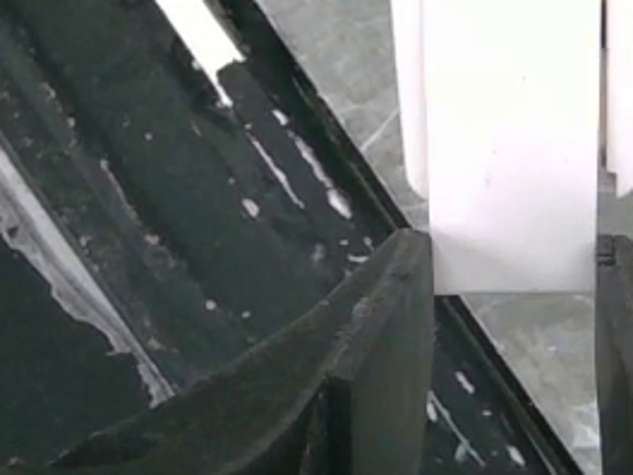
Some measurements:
Input: In this picture, how far from the camera is point (3, 236)?
[A] 14.9 cm
[B] 50.7 cm
[C] 27.4 cm
[D] 8.0 cm
Output: C
Input: I'm wondering how far point (334, 257) is from point (545, 322).
[A] 8.3 cm
[B] 5.5 cm
Output: B
Input: Where along the depth axis is point (334, 257), counting from the camera?
[A] 26.4 cm
[B] 40.6 cm
Output: A
Input: How much distance separates the camera from point (231, 200)?
[A] 127.7 cm
[B] 12.2 cm
[C] 58.4 cm
[D] 26.7 cm
Output: D
